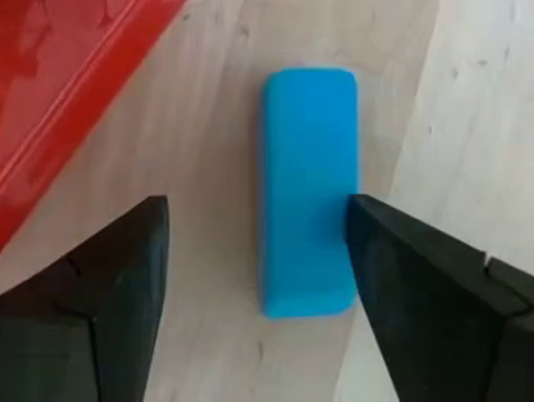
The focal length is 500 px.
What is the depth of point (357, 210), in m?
0.101
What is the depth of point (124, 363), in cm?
7.2
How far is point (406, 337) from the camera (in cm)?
8.1
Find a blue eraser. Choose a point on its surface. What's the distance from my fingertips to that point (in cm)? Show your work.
Where the fingertips would meet: pixel (259, 212), depth ≈ 10.9 cm
Blue eraser: pixel (310, 126), depth ≈ 10.7 cm
Forward = object depth − fingertip depth = 10.7 − 10.9 = -0.2 cm
Right of the fingertips ≈ 1.1 cm
Down from the fingertips ≈ -1.9 cm
Total distance = √(forward² + right² + down²) = √((-0.2)² + 1.1² + (-1.9)²) = 2.2 cm
